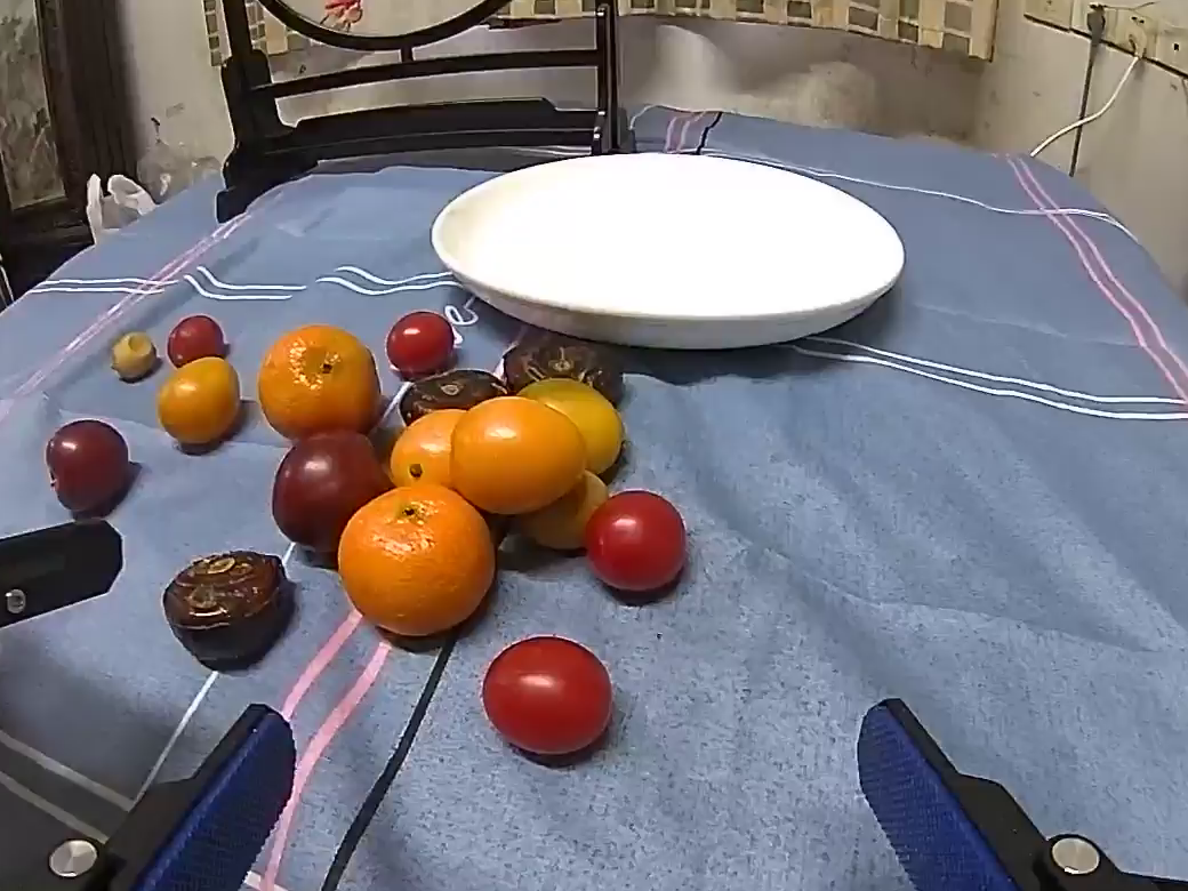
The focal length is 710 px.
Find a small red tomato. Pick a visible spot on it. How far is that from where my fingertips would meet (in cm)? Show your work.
Where the fingertips would meet: pixel (585, 703), depth ≈ 12.9 cm
Small red tomato: pixel (548, 693), depth ≈ 16.1 cm
Ahead = object depth - fingertip depth = 16.1 - 12.9 = 3.2 cm
Right of the fingertips ≈ -0.8 cm
Down from the fingertips ≈ 0.7 cm
Straight-line distance = √(ahead² + right² + down²) = √(3.2² + (-0.8)² + 0.7²) = 3.4 cm
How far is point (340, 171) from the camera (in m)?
0.580
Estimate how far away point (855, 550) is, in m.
0.218
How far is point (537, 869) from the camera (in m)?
0.149
